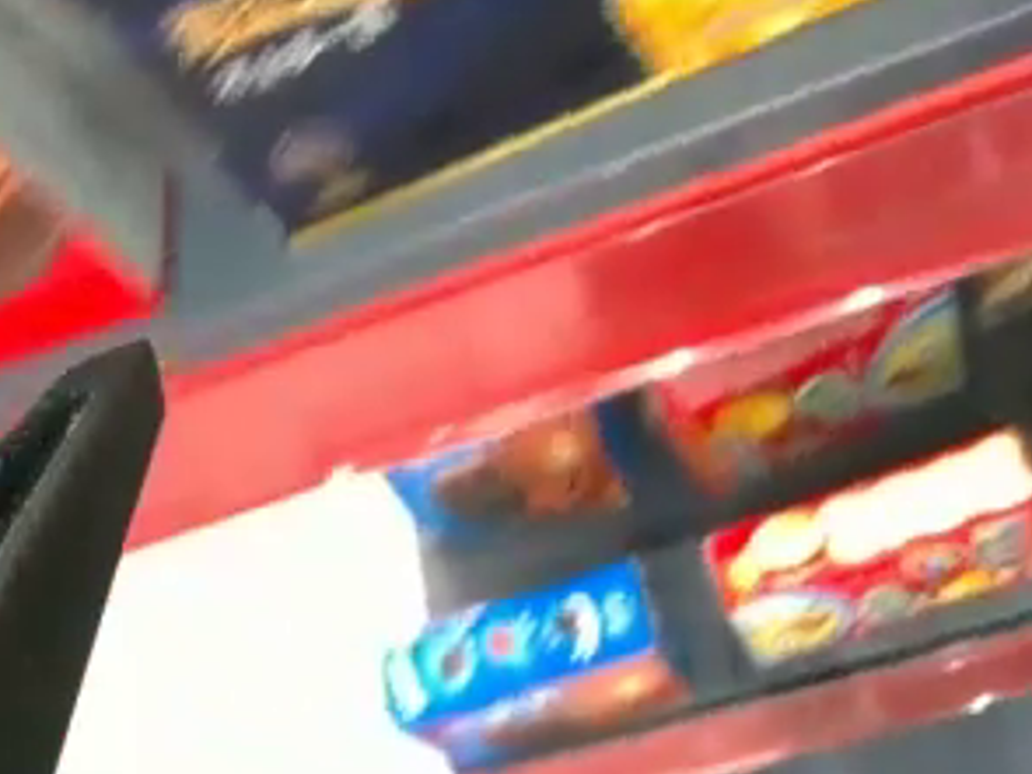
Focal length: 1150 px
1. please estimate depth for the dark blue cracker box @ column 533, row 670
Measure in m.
Approximately 0.521m.
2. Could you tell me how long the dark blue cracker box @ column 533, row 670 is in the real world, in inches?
Approximately 5.0in.
